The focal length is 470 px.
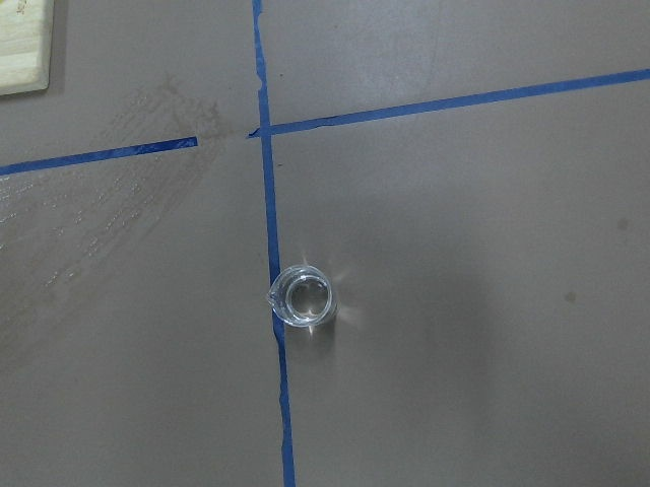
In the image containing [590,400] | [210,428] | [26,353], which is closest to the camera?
[590,400]

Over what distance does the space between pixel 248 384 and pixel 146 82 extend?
32.6 centimetres

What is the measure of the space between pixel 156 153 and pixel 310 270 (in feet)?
0.688

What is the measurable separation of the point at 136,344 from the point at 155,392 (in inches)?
1.90

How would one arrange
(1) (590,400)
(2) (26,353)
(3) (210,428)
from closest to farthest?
(1) (590,400)
(3) (210,428)
(2) (26,353)

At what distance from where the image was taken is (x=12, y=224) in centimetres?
48.3

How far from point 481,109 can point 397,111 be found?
7.8cm

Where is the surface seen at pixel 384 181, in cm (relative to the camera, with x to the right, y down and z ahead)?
(5.5, -5.7, 44.0)

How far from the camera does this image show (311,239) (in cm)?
43.9

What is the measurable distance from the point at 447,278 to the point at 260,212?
0.184 metres

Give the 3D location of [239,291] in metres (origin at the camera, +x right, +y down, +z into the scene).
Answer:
(-0.081, 0.046, 0.439)

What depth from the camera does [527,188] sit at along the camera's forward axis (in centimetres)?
42.1

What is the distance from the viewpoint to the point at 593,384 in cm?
38.6

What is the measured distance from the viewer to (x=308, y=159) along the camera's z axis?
45.3 centimetres

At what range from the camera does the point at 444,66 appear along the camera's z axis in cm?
45.2

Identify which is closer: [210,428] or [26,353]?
[210,428]

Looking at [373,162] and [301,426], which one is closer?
[301,426]

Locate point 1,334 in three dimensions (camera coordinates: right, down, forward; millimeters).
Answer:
(-321, 91, 463)

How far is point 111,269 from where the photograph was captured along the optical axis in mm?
460

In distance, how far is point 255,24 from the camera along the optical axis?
1.599 feet

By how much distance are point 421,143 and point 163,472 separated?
381 mm

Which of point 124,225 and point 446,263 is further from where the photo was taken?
point 124,225

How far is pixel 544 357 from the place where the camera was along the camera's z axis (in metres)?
0.394
